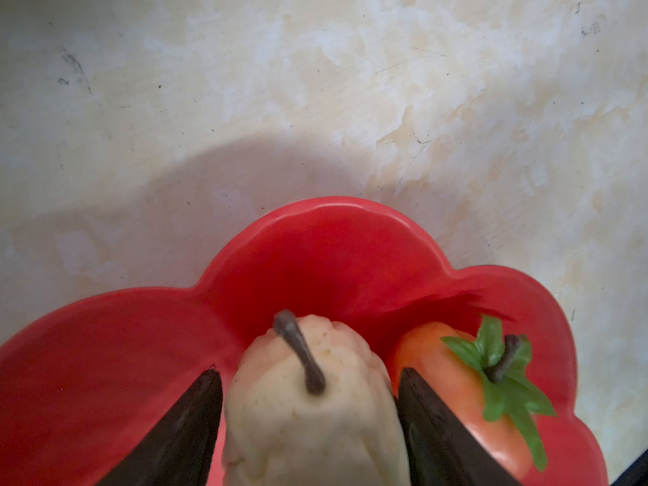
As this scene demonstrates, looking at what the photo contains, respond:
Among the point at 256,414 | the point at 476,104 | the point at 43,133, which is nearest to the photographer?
the point at 256,414

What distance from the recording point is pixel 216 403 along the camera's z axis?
93 mm

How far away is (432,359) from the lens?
0.367 ft

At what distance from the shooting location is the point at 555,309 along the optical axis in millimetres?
118

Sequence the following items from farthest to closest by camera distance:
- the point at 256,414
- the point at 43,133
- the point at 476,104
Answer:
the point at 476,104 > the point at 43,133 > the point at 256,414

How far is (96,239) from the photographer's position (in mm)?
107

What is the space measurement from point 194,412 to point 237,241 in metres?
0.046

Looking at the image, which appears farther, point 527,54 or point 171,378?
point 527,54

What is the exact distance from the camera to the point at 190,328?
8.9 cm

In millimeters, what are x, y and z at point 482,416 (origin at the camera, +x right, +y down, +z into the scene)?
(55, 57, 102)

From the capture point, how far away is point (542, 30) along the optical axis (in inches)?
6.80

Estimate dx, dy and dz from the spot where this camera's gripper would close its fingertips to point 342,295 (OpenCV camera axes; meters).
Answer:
(0.015, -0.026, 0.021)

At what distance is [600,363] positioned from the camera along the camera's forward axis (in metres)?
0.214

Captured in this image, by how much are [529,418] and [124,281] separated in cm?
16.5

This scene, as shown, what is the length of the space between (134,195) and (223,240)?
41mm

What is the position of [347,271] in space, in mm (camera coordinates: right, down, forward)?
(9, 10, 107)

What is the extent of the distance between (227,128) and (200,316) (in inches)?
3.11

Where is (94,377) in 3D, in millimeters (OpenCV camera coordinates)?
(-70, 38, 79)

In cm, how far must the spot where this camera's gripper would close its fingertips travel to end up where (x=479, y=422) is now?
6.3

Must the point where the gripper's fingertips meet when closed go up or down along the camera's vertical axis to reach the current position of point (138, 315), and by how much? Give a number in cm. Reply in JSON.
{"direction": "up", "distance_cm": 2.8}

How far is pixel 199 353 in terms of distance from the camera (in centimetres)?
10.2

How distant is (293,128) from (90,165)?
88 mm

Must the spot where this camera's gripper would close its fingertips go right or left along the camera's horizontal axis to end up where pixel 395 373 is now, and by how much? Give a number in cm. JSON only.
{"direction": "right", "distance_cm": 3.6}

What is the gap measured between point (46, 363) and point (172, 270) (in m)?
0.053

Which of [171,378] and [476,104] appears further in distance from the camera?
[476,104]

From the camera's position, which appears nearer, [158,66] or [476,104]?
[158,66]

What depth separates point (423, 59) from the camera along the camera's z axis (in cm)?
14.9
